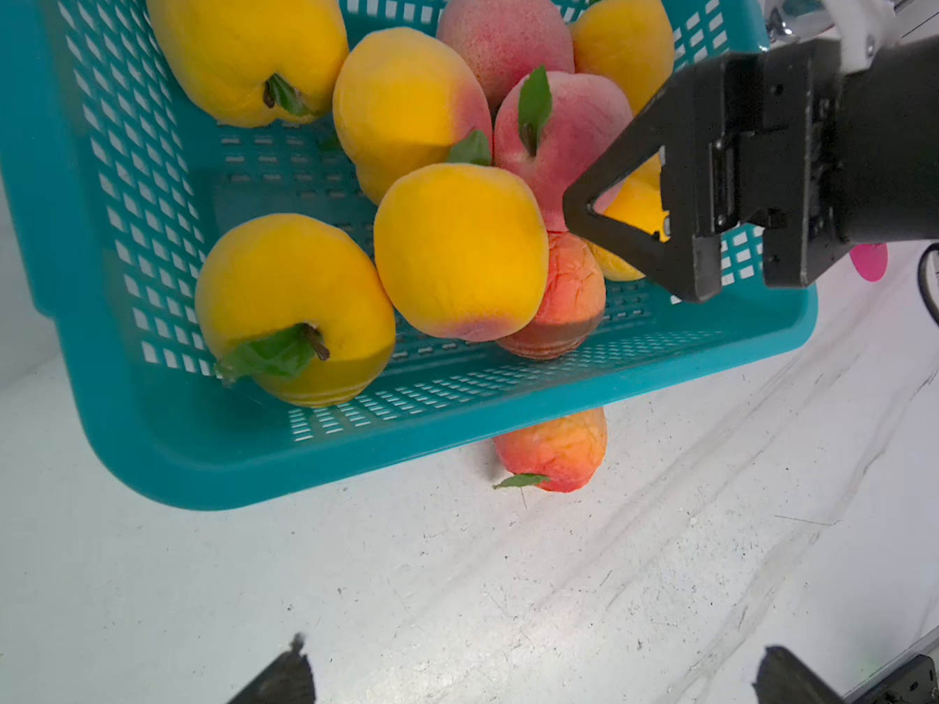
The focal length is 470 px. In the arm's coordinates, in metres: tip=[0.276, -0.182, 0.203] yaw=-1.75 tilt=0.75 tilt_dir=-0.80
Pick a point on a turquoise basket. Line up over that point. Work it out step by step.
Turquoise basket: pixel (133, 182)
Going straight down, the gripper lands at: (359, 540)
Offset right in the image: about -0.094 m
Offset up in the image: about 0.130 m
Image right, in the arm's axes = (cos(yaw), sin(yaw)) = (cos(-1.75), sin(-1.75)) = (-0.178, -0.984)
Image up, in the arm's axes = (-sin(yaw), cos(yaw)) = (0.984, -0.178)
Move = offset right * image right + offset up * image up = -0.094 * (-0.178, -0.984) + 0.130 * (0.984, -0.178) = (0.145, 0.069) m
Goal = tip + move = (0.276, -0.182) + (0.145, 0.069) = (0.421, -0.113) m
Length of the move = sqrt(0.145^2 + 0.069^2) = 0.161 m
Already lined up (within 0.02 m)? 0.161 >= 0.02, so no
